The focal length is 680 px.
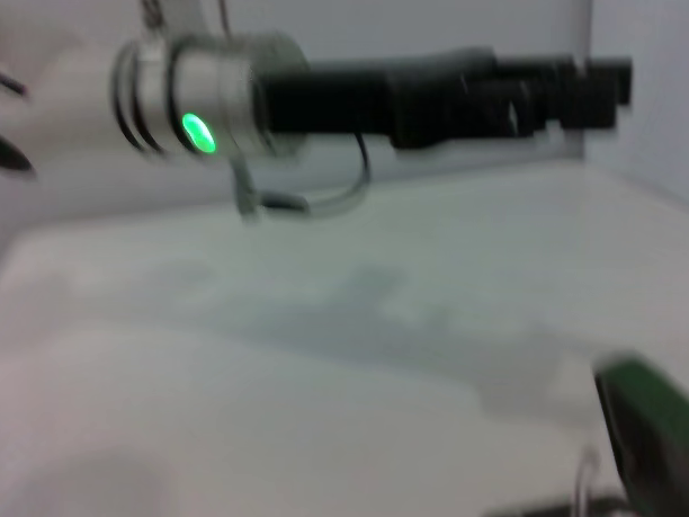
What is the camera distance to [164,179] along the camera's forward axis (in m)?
0.70

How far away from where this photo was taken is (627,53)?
0.66 metres

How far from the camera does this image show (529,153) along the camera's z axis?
0.77 meters

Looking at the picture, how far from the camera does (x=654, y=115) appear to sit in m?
0.63

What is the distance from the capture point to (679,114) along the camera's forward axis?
60.1cm

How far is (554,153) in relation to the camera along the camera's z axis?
0.77 m

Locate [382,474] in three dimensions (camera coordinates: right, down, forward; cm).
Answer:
(1.7, 9.7, 30.7)

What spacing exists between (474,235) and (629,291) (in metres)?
0.15

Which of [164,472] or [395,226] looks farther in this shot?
[395,226]

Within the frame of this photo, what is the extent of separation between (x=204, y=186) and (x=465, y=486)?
1.592 ft

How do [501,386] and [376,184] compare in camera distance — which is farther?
[376,184]

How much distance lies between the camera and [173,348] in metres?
0.42

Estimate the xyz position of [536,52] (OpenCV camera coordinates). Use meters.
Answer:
(0.202, -0.217, 0.722)

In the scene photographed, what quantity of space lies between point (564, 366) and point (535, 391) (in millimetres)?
32

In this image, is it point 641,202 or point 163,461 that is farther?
point 641,202

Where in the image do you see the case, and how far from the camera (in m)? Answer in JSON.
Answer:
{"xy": [653, 419], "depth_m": 0.224}

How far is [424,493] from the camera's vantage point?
0.29 meters

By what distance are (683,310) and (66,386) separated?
0.38m
